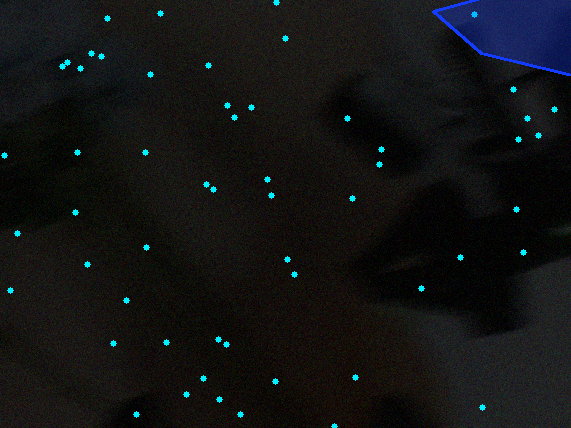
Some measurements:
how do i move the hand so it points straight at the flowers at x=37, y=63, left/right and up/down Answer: Left: 13.3 cm / up: 2.8 cm
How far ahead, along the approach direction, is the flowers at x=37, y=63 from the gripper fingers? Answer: Around 19.2 cm
